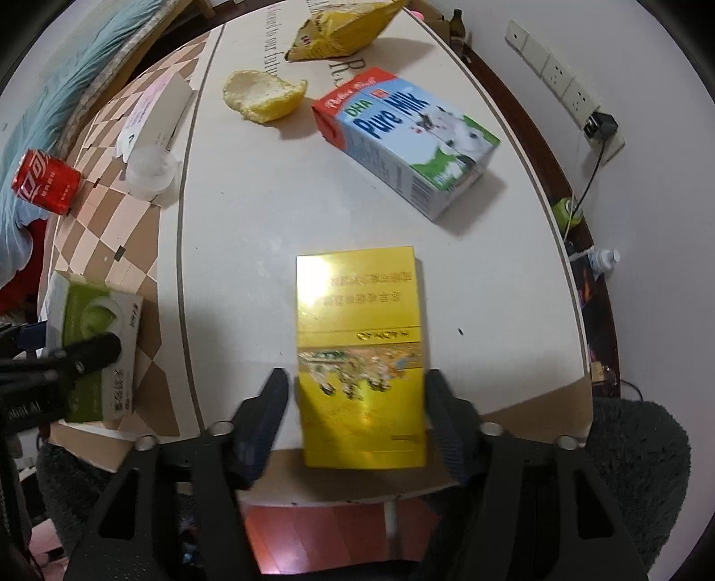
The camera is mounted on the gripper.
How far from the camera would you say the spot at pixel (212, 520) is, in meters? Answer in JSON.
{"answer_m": 0.04}

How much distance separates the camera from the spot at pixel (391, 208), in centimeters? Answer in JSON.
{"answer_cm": 14}

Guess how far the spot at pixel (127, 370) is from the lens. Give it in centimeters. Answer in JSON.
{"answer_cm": 14}

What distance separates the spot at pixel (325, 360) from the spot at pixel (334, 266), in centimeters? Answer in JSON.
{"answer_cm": 4}

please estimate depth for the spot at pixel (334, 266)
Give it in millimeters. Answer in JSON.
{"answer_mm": 126}

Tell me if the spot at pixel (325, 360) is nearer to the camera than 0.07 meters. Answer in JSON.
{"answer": false}

